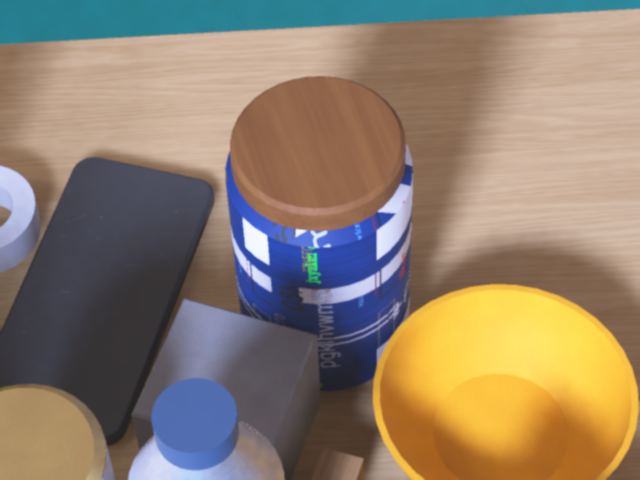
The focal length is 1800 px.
the bowl seen at (505, 389) camera distance ... 83 cm.
proximity winner the jar seen at (323, 219) vs the phone seen at (105, 286) ... The jar.
more distant of the surface at (218, 421) / the surface at (358, 137) ... The surface at (358, 137).
